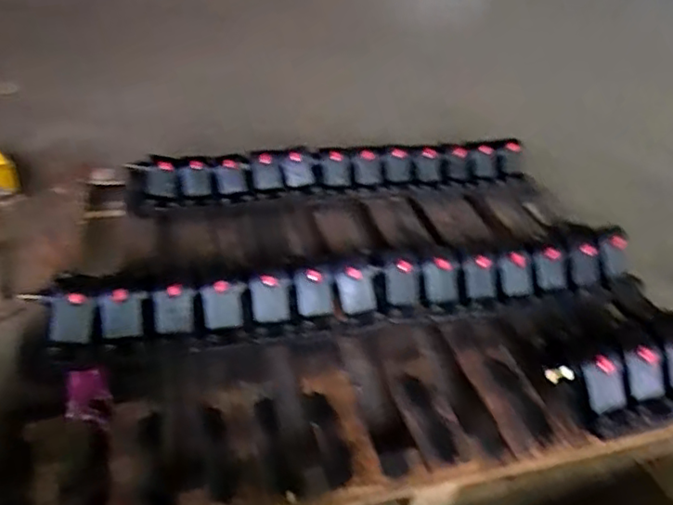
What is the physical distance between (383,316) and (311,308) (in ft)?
0.46

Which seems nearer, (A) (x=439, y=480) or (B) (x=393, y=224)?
(A) (x=439, y=480)

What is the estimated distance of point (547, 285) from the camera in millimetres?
1224

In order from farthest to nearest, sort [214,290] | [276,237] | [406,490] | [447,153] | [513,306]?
[447,153]
[276,237]
[513,306]
[214,290]
[406,490]

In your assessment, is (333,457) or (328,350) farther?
(328,350)

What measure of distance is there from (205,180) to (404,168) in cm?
51.6

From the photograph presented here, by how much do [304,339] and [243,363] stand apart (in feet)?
0.39

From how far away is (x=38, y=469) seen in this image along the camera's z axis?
80.7 cm

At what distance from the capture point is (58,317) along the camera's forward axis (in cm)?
101.7

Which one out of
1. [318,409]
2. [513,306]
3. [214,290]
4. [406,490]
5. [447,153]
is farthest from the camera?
[447,153]

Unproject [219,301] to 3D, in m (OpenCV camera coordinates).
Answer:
(-0.209, 0.087, 1.082)

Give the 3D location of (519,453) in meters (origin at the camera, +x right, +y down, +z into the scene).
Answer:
(0.278, 0.306, 0.921)

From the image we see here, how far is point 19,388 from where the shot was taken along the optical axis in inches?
38.09

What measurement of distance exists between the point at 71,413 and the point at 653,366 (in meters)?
0.98

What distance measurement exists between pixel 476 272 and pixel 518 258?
118 mm

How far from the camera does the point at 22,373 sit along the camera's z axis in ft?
3.24

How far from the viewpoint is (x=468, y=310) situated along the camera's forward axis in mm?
1162

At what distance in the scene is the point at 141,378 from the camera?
41.71 inches

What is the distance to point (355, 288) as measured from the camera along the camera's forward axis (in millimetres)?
1177

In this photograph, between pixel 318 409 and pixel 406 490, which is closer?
pixel 406 490

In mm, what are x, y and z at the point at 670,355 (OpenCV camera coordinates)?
(576, 177, 1045)

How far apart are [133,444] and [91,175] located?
94.3 cm

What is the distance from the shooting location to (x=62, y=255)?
1315 millimetres
